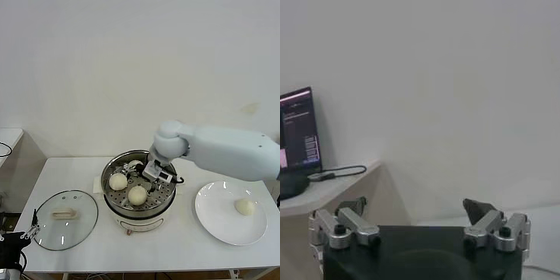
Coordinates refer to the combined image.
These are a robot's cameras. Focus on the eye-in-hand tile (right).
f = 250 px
The 3D distance between the surface at (392, 167) and the surface at (535, 205) comes to 39.8 centimeters.
In the real scene, the surface at (414, 201) and the surface at (462, 193) are separated by 14.3 centimeters, point to point.
The surface at (530, 87) and the surface at (487, 182) are 26.8 centimeters apart.
The z-distance from the camera to the surface at (392, 167) is 73.7 centimeters.
The range from the camera to the surface at (535, 205) is 66.3 centimeters.
